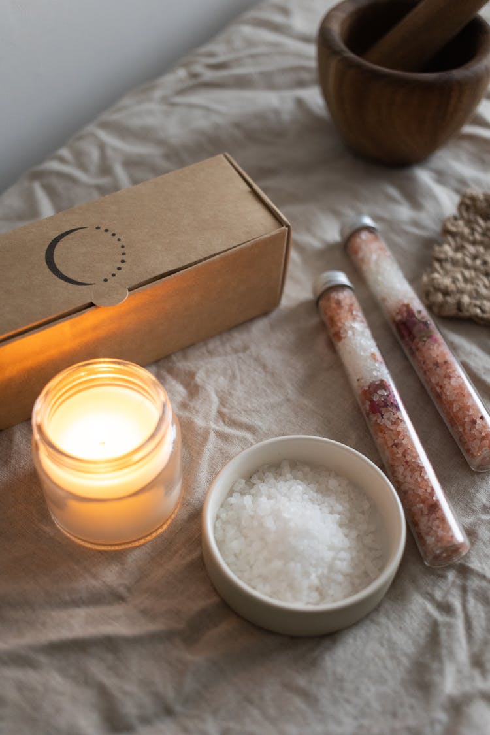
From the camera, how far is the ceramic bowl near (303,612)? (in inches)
16.5

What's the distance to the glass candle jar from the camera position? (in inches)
18.1

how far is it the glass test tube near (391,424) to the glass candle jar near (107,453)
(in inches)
5.1

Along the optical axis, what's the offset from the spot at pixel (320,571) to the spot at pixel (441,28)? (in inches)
4.7

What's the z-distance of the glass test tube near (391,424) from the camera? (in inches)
19.3

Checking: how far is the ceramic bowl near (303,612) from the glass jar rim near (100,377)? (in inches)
5.2

